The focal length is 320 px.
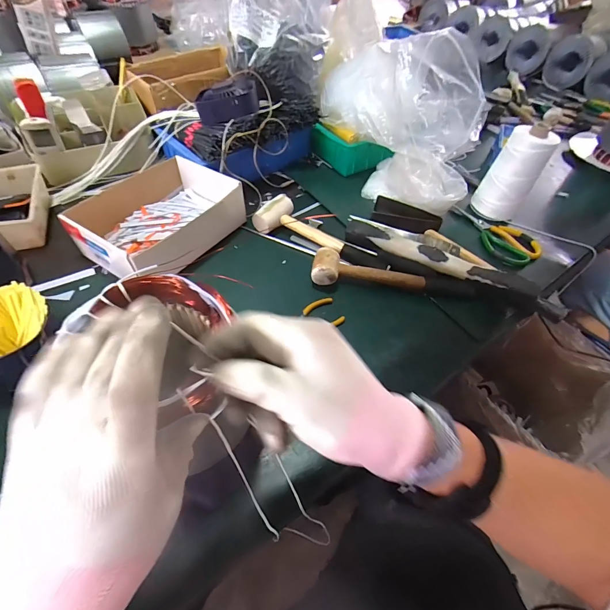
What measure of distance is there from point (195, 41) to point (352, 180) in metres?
0.926

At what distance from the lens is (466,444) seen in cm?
22.8

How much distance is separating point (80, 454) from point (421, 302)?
479 millimetres

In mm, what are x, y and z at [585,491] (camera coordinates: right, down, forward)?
(230, 153, 264)

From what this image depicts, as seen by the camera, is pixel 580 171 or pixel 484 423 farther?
pixel 580 171

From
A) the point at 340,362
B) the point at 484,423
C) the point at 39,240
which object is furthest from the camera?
the point at 484,423

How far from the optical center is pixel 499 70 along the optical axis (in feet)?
4.859

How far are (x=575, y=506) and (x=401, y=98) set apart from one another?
1.986 feet

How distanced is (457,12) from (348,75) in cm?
133.2

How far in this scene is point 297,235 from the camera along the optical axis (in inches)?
23.64

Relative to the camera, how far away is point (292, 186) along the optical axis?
720 millimetres

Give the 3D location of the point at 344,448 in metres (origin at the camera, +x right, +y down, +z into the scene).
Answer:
(0.023, 0.082, 0.184)

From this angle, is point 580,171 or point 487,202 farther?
point 580,171

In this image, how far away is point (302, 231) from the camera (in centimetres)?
58.7

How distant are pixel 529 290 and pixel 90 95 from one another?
35.71 inches

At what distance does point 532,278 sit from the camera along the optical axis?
0.598 metres

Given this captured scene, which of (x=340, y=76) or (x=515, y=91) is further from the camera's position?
(x=515, y=91)

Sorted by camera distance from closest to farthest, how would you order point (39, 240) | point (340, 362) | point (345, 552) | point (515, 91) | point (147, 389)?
point (147, 389)
point (340, 362)
point (345, 552)
point (39, 240)
point (515, 91)

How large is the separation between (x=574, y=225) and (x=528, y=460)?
1.039m

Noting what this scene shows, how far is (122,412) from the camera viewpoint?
157 millimetres

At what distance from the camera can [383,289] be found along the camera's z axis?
20.78 inches

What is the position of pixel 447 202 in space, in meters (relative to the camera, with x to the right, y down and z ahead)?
(0.277, -0.199, 0.625)

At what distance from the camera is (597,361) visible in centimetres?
88.0
